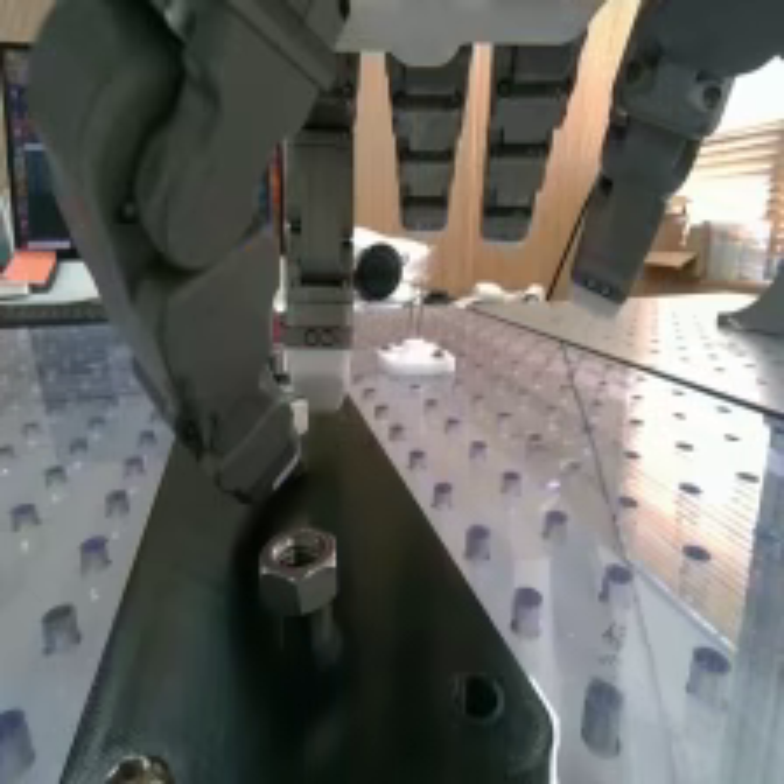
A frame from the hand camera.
Q: Would it be incorrect to say the larger nut near column 299, row 568 sits farther from the lens than the monitor?
A: Yes
Q: Measuring each object's horizontal distance from the right edge of the image, which is farther, the monitor or the larger nut near column 299, row 568?
A: The monitor
Q: Rotate the picture so its left edge becomes the top. Is the monitor now above or below the larger nut near column 299, row 568?
A: Above
Q: Which of the monitor or the larger nut near column 299, row 568 would a ball rolled straight from the camera at constant speed take longer to hit, if aimed at each in turn?
A: The monitor
